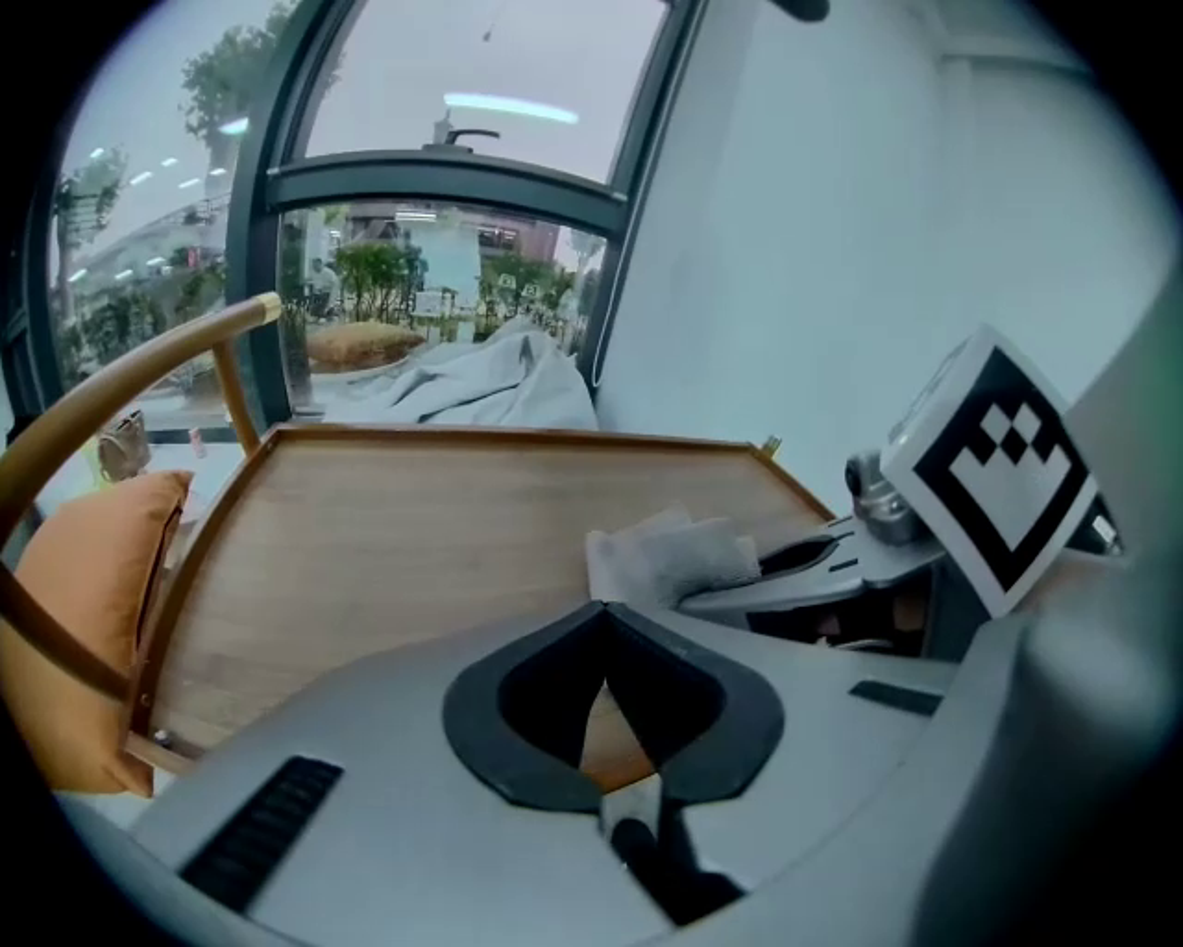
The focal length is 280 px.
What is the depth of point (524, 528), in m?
0.202
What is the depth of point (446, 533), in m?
0.178
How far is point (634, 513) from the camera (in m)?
0.245
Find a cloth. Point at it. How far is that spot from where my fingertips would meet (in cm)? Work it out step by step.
Where the fingertips would meet: pixel (617, 598), depth ≈ 11.0 cm
Cloth: pixel (666, 557), depth ≈ 15.2 cm
Forward = object depth - fingertip depth = 15.2 - 11.0 = 4.2 cm
Right of the fingertips ≈ 3.1 cm
Down from the fingertips ≈ -0.4 cm
Distance = √(forward² + right² + down²) = √(4.2² + 3.1² + (-0.4)²) = 5.2 cm
